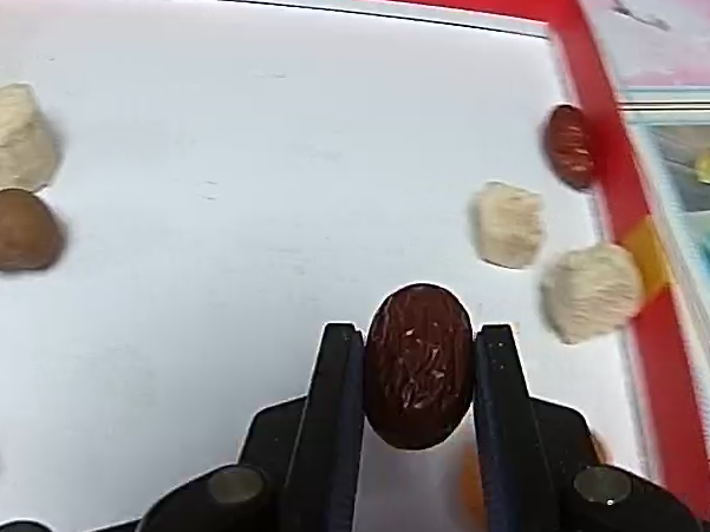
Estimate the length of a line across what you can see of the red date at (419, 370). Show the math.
Real span: about 2.8 cm
Endpoints: (419, 283), (419, 451)
Span in the image = 451 - 283 = 168 px
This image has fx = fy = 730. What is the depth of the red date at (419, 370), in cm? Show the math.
Distance = focal length * real span / span in the image = 730 * 2.8 / 168 = 12.2 cm
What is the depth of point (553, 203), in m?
0.228
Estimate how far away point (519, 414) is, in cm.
9.1
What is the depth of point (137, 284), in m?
0.181
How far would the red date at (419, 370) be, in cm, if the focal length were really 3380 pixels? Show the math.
Distance = focal length * real span / span in the image = 3380 * 2.8 / 168 = 56.3 cm
